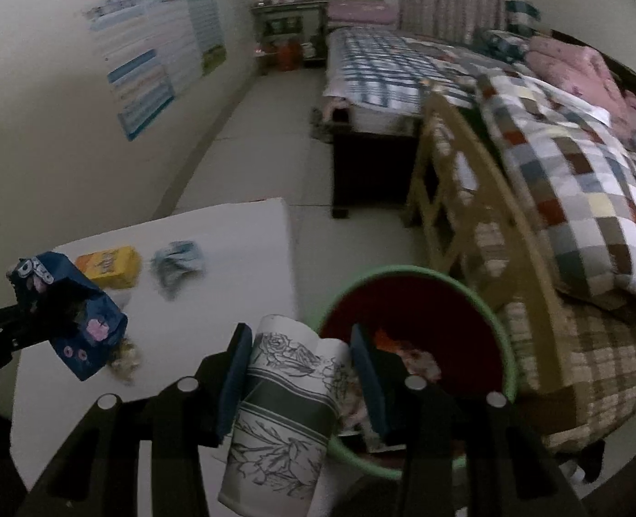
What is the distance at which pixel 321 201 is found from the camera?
1.10 meters

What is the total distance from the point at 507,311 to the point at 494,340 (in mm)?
91

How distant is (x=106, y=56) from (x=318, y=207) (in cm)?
100.5

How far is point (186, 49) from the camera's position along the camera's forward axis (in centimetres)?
102.0

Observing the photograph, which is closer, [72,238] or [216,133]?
[72,238]

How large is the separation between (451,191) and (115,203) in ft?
3.31

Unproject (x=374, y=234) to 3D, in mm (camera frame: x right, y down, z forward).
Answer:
(202, -87, 988)

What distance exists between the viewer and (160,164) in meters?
1.01

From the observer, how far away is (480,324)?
30.3cm

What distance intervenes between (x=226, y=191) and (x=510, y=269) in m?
1.13

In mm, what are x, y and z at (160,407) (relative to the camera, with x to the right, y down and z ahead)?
(-43, 42, 62)

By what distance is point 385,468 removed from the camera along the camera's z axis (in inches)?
7.89

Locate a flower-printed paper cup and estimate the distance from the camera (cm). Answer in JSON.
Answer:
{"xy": [281, 430], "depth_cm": 8.5}

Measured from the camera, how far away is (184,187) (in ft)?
4.00

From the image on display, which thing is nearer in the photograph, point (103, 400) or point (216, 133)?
point (103, 400)

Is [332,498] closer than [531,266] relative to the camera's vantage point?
Yes

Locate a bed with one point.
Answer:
(578,164)

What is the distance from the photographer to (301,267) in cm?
92.1

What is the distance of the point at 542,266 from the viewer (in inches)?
10.42

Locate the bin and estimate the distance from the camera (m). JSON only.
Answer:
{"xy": [503, 334], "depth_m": 0.270}
